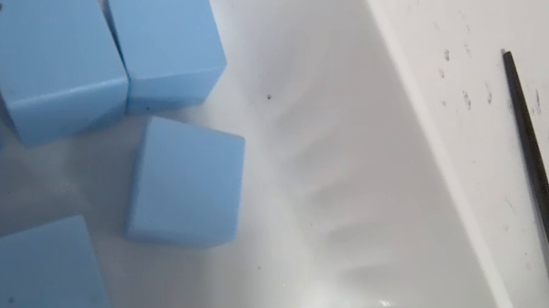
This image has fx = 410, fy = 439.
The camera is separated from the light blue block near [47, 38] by 106 millimetres.
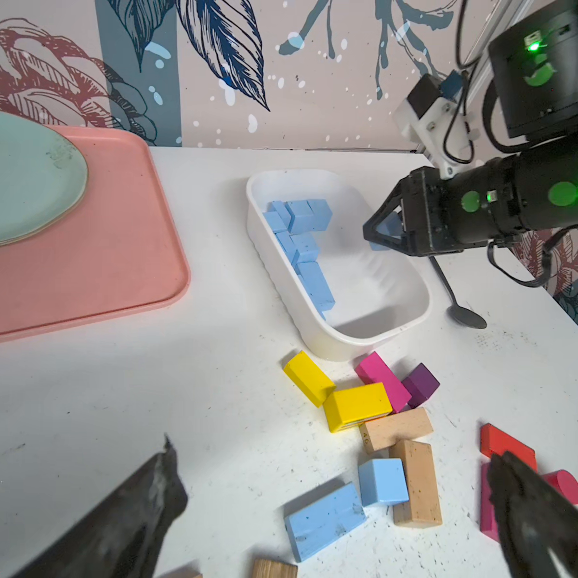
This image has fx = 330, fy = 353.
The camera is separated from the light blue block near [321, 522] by 250 millimetres.
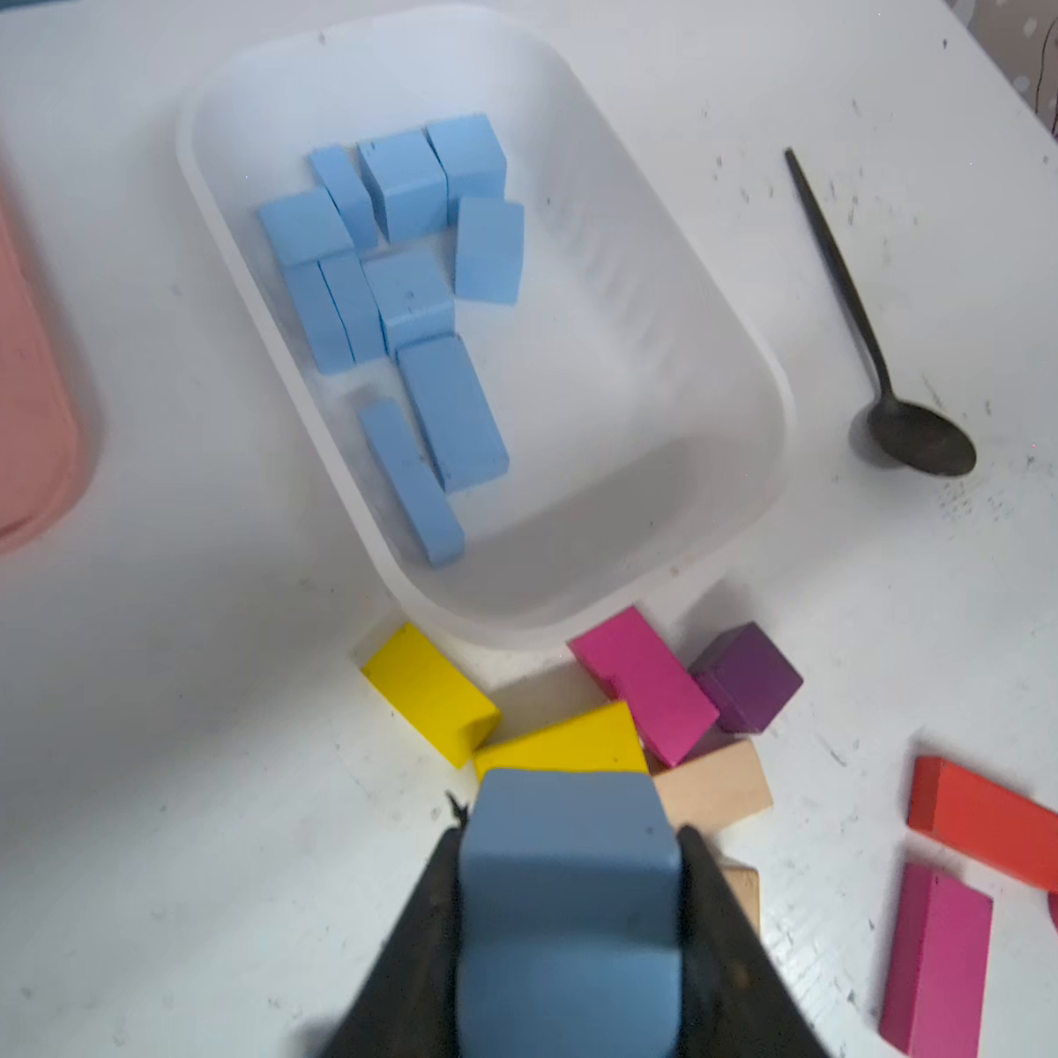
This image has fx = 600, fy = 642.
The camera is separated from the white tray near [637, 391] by 288 millimetres.
